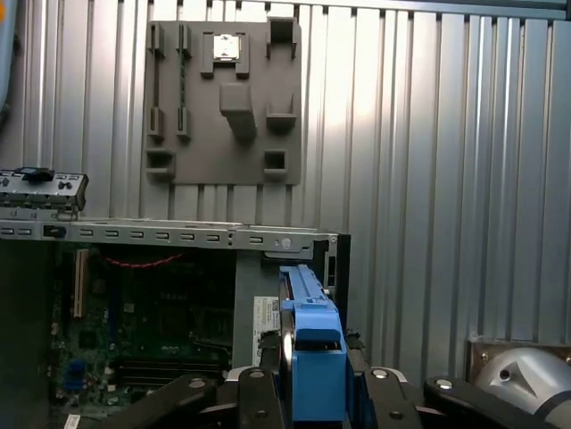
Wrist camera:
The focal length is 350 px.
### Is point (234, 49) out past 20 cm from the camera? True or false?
true

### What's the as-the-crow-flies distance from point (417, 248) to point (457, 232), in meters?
0.060 m

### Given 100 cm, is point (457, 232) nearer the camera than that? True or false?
true

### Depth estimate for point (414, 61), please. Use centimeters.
48.8 cm

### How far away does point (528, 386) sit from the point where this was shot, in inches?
16.9 in

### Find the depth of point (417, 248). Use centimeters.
48.7 cm

